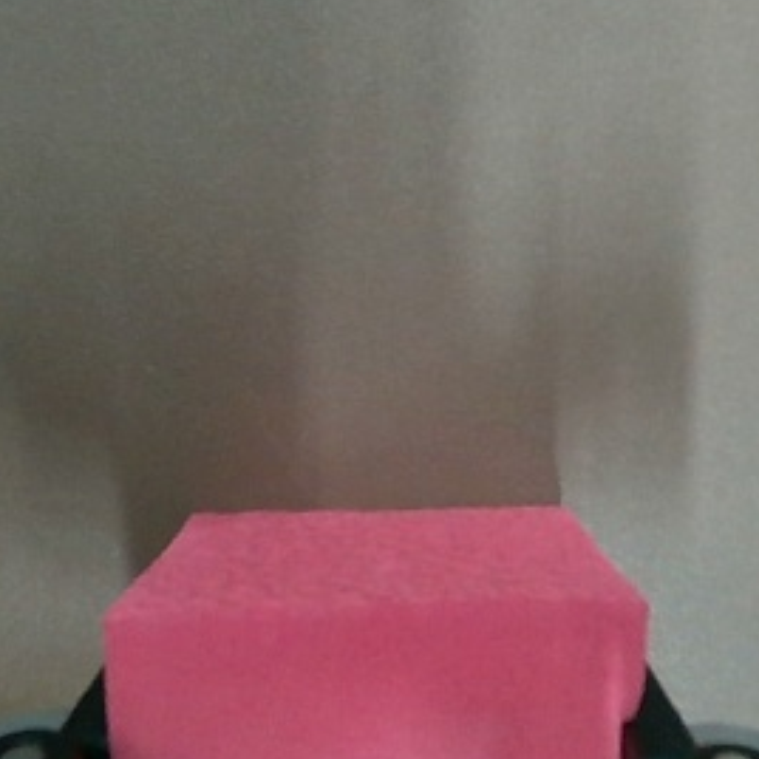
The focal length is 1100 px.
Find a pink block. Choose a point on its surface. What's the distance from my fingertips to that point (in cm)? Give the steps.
Where the fingertips would meet: pixel (384, 699), depth ≈ 16.4 cm
Pink block: pixel (372, 709), depth ≈ 12.4 cm
Forward = object depth − fingertip depth = 12.4 − 16.4 = -4.0 cm
Right of the fingertips ≈ 0.1 cm
Down from the fingertips ≈ -1.4 cm
Straight-line distance = √(forward² + right² + down²) = √((-4.0)² + 0.1² + (-1.4)²) = 4.2 cm
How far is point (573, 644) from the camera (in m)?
0.124
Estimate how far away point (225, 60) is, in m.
0.166
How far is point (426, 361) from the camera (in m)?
0.174
